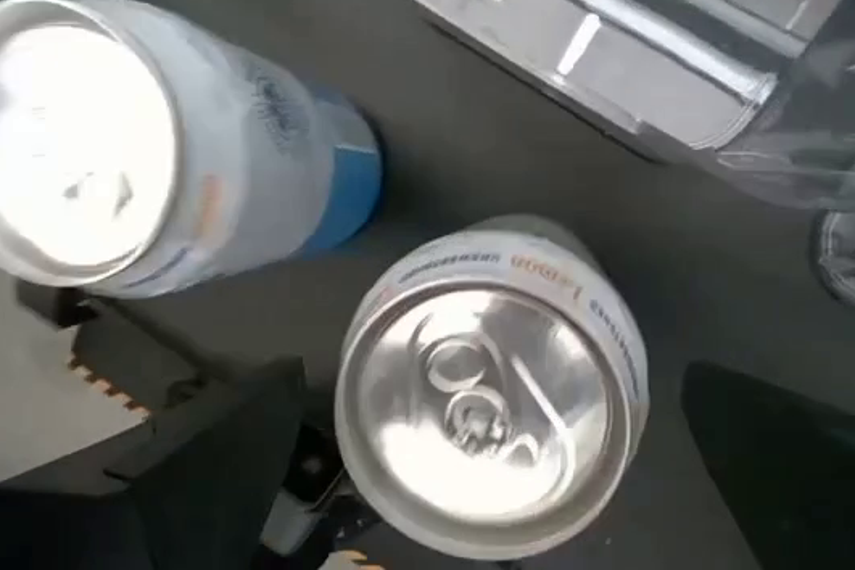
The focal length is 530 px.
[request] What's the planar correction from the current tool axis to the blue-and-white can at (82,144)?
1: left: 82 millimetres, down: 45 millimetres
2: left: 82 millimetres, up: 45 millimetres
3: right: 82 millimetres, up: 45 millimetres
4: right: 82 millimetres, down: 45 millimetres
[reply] 2
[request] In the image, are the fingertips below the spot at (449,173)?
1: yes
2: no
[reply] 1
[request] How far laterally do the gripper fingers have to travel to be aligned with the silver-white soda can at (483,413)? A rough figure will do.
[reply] left: 3 millimetres
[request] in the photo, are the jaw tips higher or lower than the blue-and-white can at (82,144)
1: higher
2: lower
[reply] 2
